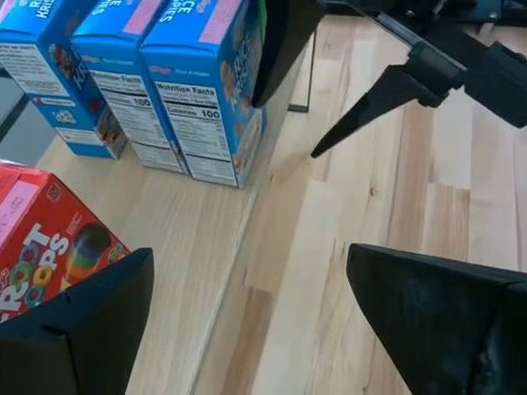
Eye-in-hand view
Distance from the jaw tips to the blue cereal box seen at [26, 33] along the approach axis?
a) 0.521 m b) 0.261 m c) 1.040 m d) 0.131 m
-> d
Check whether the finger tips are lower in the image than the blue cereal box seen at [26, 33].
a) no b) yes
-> b
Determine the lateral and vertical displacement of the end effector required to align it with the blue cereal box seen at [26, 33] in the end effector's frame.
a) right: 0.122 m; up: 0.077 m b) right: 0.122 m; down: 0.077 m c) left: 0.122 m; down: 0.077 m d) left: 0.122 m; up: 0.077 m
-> d
